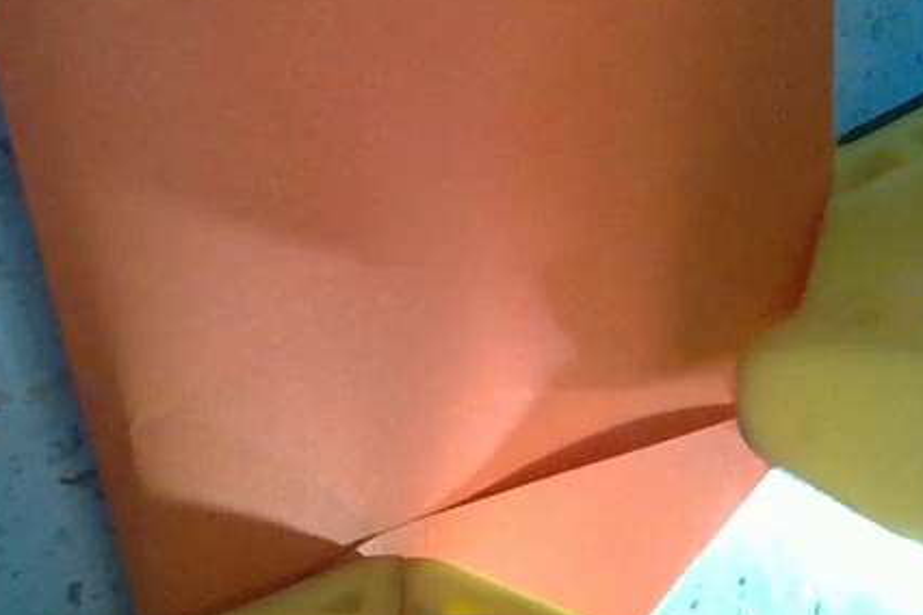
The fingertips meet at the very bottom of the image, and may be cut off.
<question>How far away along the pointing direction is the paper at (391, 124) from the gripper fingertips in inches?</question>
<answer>about 0.4 inches</answer>
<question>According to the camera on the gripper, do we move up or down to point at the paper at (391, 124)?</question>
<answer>up</answer>
